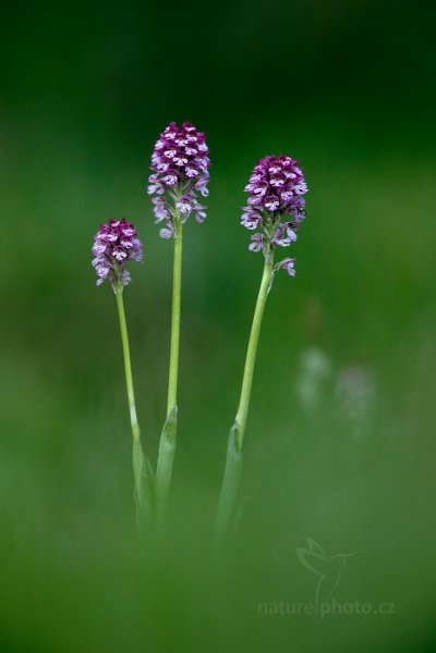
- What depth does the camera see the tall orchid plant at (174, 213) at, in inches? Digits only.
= 18.2
